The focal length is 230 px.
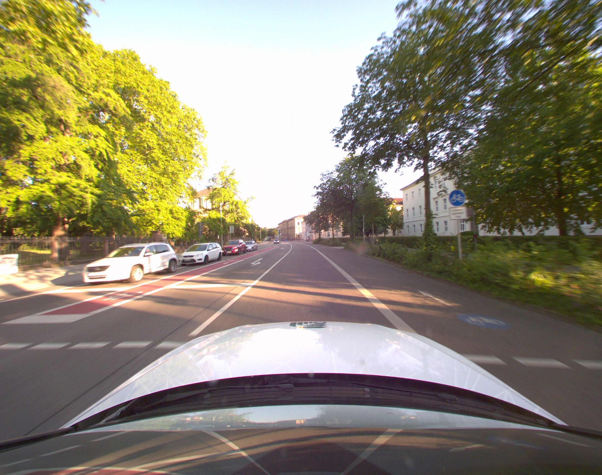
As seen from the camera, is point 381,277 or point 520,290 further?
point 381,277

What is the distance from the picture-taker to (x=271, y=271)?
10594 millimetres

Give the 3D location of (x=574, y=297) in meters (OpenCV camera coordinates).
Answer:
(4.89, 1.10, 4.09)

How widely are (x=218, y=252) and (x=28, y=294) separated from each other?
10.4m

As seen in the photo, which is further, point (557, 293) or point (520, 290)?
point (520, 290)

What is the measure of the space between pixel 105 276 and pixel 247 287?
611 centimetres

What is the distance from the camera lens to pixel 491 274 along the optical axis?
632 cm

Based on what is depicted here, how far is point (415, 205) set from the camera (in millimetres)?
52701

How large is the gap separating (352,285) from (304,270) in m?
3.78

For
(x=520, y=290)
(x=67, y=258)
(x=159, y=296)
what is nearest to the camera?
(x=520, y=290)

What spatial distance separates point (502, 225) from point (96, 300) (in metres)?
21.0

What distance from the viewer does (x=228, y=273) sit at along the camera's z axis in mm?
10401

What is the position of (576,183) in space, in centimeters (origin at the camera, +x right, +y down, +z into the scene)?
(1482, -284, 1229)

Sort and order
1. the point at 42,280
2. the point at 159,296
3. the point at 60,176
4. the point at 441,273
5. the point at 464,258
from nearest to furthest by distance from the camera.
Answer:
1. the point at 159,296
2. the point at 464,258
3. the point at 441,273
4. the point at 42,280
5. the point at 60,176

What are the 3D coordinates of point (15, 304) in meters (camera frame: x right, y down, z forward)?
(-8.55, 1.99, 6.65)

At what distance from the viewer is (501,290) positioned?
565cm

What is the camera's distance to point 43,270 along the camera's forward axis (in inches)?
533

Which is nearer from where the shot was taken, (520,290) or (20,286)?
(520,290)

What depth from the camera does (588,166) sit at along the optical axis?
9672 mm

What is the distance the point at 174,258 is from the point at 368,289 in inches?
424

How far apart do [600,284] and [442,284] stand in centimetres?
333

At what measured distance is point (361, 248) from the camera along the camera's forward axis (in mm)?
21857

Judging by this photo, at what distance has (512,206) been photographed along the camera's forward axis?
14.9 m
